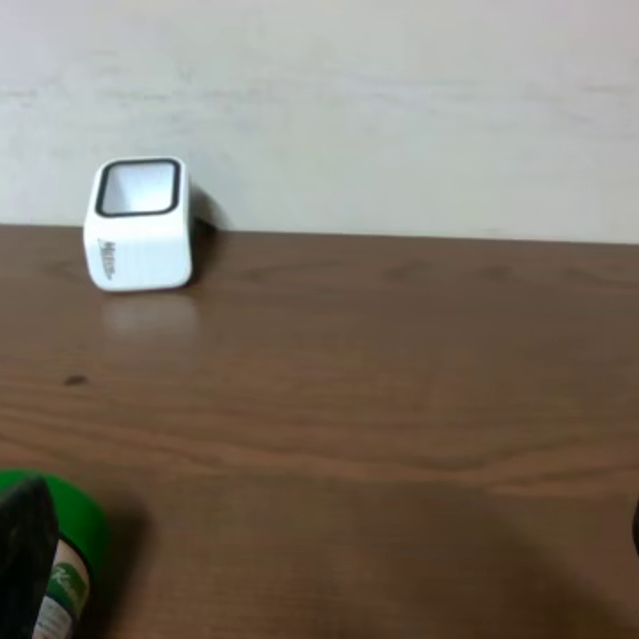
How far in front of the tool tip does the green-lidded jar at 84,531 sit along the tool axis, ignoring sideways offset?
~0.114 meters.
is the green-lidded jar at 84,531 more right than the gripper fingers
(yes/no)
No.
